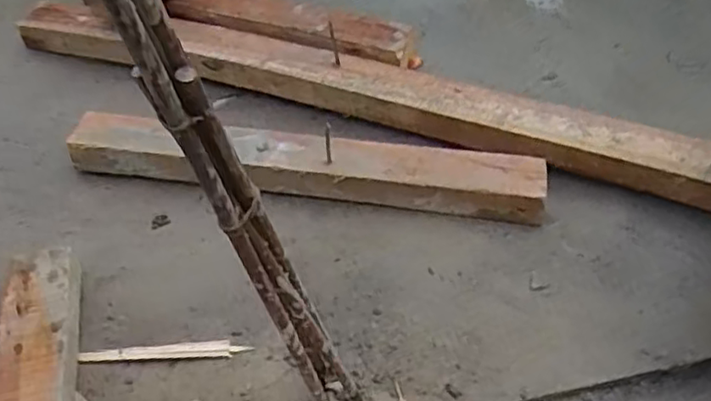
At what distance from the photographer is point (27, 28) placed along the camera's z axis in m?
0.923

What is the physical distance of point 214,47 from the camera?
2.598ft

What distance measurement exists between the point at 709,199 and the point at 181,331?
19.91 inches

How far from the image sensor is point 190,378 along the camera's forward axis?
0.569m

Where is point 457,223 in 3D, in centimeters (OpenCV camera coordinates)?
(10.1, 2.2, 66.7)

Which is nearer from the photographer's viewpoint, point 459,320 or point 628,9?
point 459,320

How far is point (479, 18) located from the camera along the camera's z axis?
85.8 centimetres

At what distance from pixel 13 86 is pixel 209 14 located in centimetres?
28.6

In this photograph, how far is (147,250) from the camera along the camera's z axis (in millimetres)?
674

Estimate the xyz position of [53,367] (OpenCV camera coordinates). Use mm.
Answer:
(-242, 134, 541)

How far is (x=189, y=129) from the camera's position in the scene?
27.0cm

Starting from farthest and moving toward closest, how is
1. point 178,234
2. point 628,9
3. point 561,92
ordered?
point 628,9 → point 561,92 → point 178,234

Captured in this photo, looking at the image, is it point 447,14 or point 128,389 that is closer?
point 128,389

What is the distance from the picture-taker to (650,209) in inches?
26.12

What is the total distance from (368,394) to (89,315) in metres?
0.272

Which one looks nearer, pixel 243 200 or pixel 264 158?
pixel 243 200

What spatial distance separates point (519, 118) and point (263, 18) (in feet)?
1.194

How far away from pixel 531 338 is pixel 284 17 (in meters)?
0.508

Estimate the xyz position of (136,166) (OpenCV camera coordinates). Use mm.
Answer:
(-235, -36, 722)

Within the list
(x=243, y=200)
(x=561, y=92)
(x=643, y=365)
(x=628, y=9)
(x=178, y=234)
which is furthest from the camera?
(x=628, y=9)

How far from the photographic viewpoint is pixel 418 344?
581 mm

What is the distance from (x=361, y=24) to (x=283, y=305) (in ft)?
1.695

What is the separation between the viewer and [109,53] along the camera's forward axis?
2.878ft
